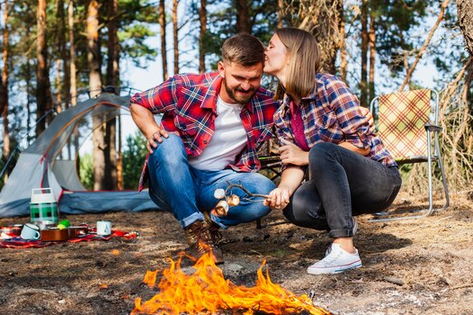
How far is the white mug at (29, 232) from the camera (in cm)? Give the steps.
Edge pixels: (20, 234), (40, 234)
Actual span ≈ 19.5 cm
Span in the image = 40 − 20 = 20 px
Focal length ≈ 530 px
Distance = focal length × actual span / span in the image = 530 × 19.5 / 20 = 516.8 cm
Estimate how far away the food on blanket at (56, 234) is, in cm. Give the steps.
Edge pixels: (40, 235), (69, 235)
Actual span ≈ 25.9 cm
Span in the image = 69 − 40 = 29 px
Distance = focal length × actual span / span in the image = 530 × 25.9 / 29 = 473.3 cm
